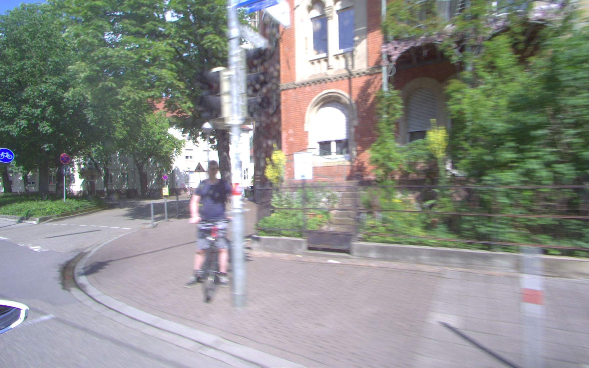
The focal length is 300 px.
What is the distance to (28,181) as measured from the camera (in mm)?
44068

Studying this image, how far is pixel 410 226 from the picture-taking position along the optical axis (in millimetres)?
6046

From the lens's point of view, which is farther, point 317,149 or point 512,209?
point 317,149

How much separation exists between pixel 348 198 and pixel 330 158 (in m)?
3.45

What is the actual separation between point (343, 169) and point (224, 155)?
22.9 feet

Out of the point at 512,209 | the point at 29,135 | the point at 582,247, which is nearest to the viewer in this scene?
the point at 582,247

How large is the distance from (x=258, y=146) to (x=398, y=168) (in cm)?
1880

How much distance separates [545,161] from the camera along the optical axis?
442 cm

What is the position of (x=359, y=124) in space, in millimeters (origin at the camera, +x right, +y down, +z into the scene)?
(2378, -2307, 11178)

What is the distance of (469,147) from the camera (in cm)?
652

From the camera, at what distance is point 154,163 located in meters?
44.4

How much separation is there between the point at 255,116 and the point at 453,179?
6513mm

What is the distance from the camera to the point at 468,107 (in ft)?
20.8

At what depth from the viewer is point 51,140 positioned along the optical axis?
55.8ft

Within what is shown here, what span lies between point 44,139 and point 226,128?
18437mm

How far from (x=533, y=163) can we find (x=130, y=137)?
33.4 m

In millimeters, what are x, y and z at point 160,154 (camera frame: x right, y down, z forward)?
(-16566, -4140, 37270)

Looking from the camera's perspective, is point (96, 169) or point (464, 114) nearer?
point (464, 114)

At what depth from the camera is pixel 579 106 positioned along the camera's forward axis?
4437 millimetres

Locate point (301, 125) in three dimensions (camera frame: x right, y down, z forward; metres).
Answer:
(0.25, -2.52, 12.25)

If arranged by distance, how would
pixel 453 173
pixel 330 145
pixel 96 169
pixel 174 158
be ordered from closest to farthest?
pixel 453 173 → pixel 330 145 → pixel 174 158 → pixel 96 169

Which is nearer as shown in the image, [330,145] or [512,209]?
[512,209]

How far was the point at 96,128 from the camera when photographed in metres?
19.1
